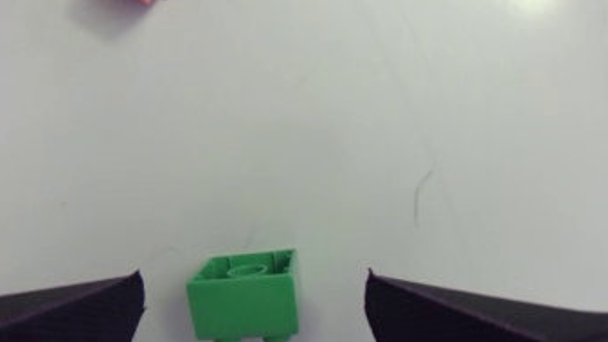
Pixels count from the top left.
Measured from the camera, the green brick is 0.114 m away.
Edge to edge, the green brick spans 0.031 m.
